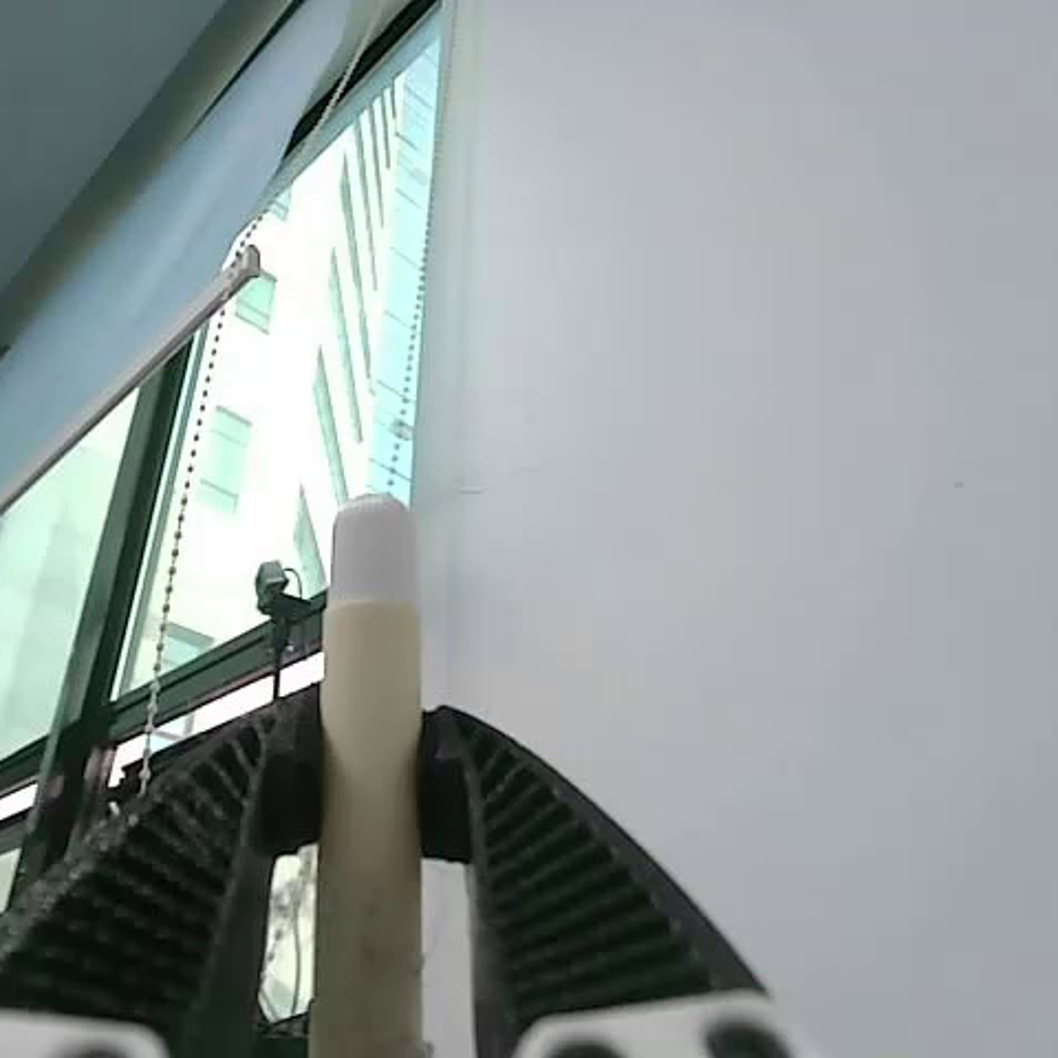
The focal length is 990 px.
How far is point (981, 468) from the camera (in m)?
0.516
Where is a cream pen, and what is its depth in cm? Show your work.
Position in the image: (375, 640)
Opposite edges: (322, 776), (415, 776)
Apparent size = 415 − 322 = 93 px
Physical size ≈ 1.2 cm
Distance from the camera = focal length × physical size ÷ apparent size = 990 × 1.2 ÷ 93 = 12.8 cm
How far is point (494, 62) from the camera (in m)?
1.122
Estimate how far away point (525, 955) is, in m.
0.086
